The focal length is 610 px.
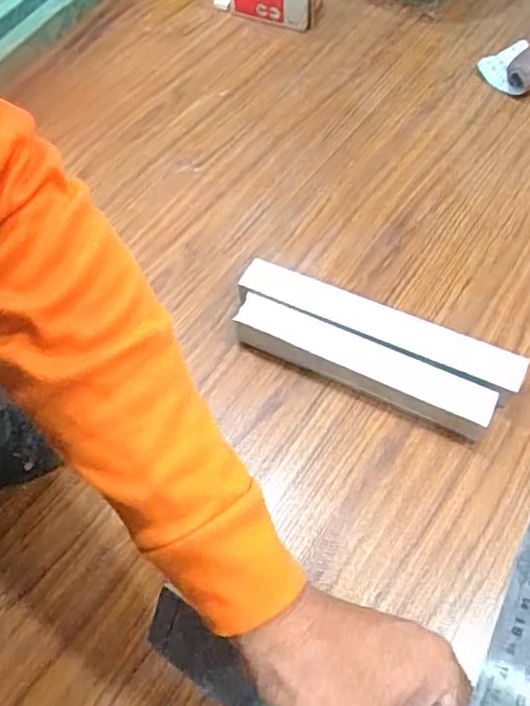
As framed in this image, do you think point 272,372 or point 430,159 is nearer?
point 272,372

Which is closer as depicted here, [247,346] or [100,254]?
[100,254]

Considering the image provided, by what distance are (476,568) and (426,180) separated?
0.46 meters

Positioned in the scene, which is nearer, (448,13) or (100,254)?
(100,254)

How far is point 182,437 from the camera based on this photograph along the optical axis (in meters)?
0.28

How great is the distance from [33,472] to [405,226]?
0.49 meters

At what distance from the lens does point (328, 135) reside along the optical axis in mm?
820

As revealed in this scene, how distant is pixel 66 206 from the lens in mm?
269

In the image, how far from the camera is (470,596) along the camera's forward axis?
512 millimetres

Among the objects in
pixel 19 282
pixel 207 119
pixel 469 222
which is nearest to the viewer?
pixel 19 282

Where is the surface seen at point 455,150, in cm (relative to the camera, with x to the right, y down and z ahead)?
(24.4, -26.1, 78.7)

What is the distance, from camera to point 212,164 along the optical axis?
0.78 m

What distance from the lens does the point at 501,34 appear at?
905 millimetres

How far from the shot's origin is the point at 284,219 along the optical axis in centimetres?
73.2

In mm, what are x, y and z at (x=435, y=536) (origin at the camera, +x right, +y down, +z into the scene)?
(148, 159, 535)

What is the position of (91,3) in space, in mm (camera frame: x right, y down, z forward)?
(-268, -542, 938)

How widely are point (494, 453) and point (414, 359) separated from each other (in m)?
0.11

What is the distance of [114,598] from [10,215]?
37.3cm

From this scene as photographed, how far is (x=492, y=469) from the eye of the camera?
56.4 cm

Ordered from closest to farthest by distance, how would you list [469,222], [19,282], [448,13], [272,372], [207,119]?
1. [19,282]
2. [272,372]
3. [469,222]
4. [207,119]
5. [448,13]

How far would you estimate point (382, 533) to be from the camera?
0.54m

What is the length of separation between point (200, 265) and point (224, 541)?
47.1 centimetres

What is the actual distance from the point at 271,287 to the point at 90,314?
37.8 cm
